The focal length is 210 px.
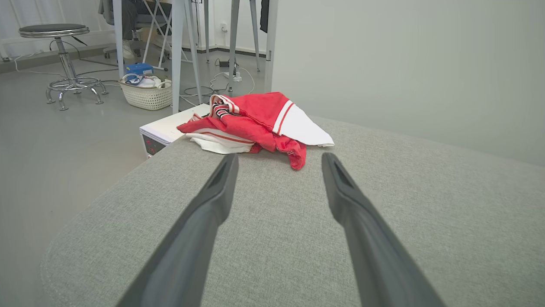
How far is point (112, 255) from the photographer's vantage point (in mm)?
218

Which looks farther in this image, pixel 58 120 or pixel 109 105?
pixel 109 105

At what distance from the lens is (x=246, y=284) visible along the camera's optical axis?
20.1 cm

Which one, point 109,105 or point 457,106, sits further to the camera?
point 109,105

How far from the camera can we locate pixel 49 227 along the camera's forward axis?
62.3 centimetres

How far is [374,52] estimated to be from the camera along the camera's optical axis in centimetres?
60.8

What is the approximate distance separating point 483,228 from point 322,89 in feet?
1.87

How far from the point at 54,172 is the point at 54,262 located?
2.911 ft

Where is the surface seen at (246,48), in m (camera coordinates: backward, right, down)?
(-2.834, -0.354, -1.444)

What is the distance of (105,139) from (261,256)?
3.931ft

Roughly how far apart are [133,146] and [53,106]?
3.104ft

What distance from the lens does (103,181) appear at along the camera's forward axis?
799 mm

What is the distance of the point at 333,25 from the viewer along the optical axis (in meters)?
0.61

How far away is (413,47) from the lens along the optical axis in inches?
22.37

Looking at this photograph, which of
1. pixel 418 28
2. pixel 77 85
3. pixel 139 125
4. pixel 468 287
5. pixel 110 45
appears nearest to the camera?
pixel 468 287

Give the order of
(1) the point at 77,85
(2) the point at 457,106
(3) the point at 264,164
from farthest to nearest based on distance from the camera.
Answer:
(1) the point at 77,85
(2) the point at 457,106
(3) the point at 264,164

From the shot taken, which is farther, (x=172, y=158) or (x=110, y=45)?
(x=110, y=45)

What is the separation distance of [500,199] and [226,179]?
0.41 metres

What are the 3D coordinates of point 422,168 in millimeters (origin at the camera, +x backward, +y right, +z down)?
(-347, 249, 24)

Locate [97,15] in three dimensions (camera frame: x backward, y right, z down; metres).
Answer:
(-2.245, -2.023, -1.592)

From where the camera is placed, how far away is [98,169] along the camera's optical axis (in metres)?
0.85

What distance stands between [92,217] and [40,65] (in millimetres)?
2889

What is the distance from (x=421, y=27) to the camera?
21.21 inches
